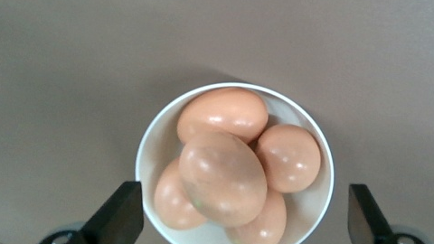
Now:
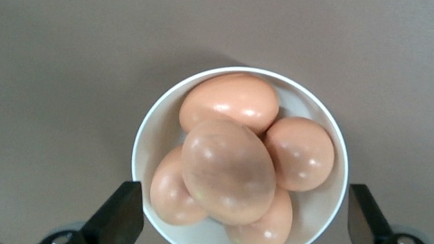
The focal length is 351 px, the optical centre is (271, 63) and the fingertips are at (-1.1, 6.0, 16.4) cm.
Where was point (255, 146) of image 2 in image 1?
[245, 155]
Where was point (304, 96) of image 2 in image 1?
[290, 106]
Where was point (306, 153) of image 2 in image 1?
[293, 158]
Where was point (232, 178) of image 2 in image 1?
[226, 185]
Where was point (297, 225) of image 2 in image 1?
[292, 223]
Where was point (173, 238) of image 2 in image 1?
[175, 240]
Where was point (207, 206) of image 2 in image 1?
[205, 211]
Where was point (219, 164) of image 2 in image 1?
[213, 174]
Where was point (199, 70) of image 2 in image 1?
[194, 86]
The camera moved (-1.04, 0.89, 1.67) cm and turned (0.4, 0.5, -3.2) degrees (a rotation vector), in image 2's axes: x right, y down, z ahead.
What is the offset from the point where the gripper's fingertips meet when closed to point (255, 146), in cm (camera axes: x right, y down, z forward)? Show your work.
In image 1: (245, 155)
Lens distortion: small
With the camera's turn undone = (245, 155) rotated by (-0.4, -0.5, 3.2) degrees = (237, 156)
Disparity in x = 237 − 255 = -18 px
Pixels from centre = 237 − 271 = -34 px
Depth = (focal length × move right − pixels from centre × move ahead) ÷ disparity = (351 × (-1.04) − (-34) × 1.67) ÷ (-18) = (-365.04 − (-56.78)) ÷ (-18) = -308.26 ÷ (-18) = 17.1 cm
Right of the camera = (x − centre x) × depth ÷ focal length = (255 − 271) × 17.1 ÷ 351 = -0.8 cm
Down from the camera = (y − centre y) × depth ÷ focal length = (146 − 63) × 17.1 ÷ 351 = 4.0 cm
From the fingertips = (right, down, depth) − fingertips = (-0.8, 4.0, 17.1) − (-1.1, 6.0, 16.4) = (0.3, -2.0, 0.7) cm
Would the fingertips close on that exact spot? no
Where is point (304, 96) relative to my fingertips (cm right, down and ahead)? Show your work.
In image 1: (290, 106)
Lens distortion: small
With the camera's turn undone = (290, 106) rotated by (-0.4, -0.5, 3.2) degrees = (284, 109)
Disparity in x = 284 − 304 = -20 px
Pixels from centre = 284 − 271 = 13 px
Depth = (focal length × move right − pixels from centre × move ahead) ÷ disparity = (351 × (-1.04) − 13 × 1.67) ÷ (-20) = (-365.04 − 21.71) ÷ (-20) = -386.75 ÷ (-20) = 19.3 cm
Right of the camera = (x − centre x) × depth ÷ focal length = (304 − 271) × 19.3 ÷ 351 = 1.8 cm
Down from the camera = (y − centre y) × depth ÷ focal length = (96 − 63) × 19.3 ÷ 351 = 1.8 cm
From the fingertips = (right, down, depth) − fingertips = (1.8, 1.8, 19.3) − (-1.1, 6.0, 16.4) = (2.9, -4.2, 2.9) cm
Would the fingertips close on that exact spot? no
